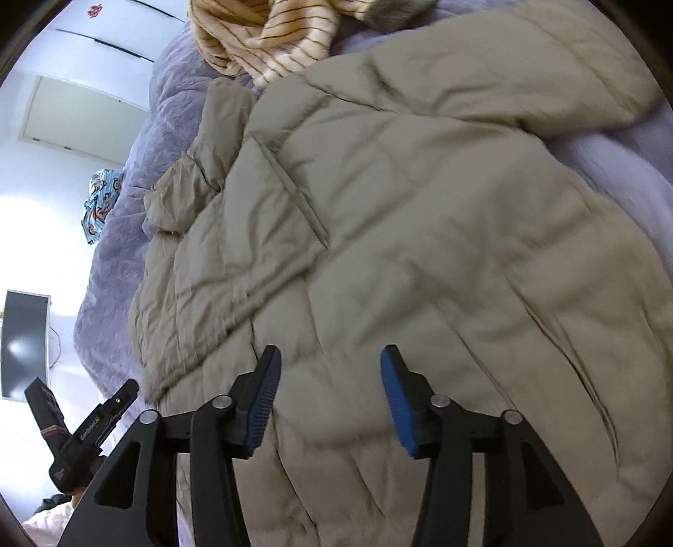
Check: the jacket located at <400, 210> nearer than 7.8 centimeters to camera? -> No
Can you see whether pixel <482, 283> or pixel <213, 148> is farther from the camera? -> pixel <213, 148>
Compared to pixel <184, 417>, how much farther from the lens is pixel <372, 250>? Answer in centimetres. Number only. -> 7.0
I need to know if pixel <284, 147> is closer than 10 centimeters to the camera. -> No
Camera-to-pixel <523, 211> range? Answer in centimetres. Number only. -> 9.5
please estimate depth for pixel <128, 190>
Answer in centimetres. Number only. -> 43.1
I'm wondering how far pixel <523, 211> is from the jacket located at <400, 210>. Answer in centimetres. Number only. -> 6.7
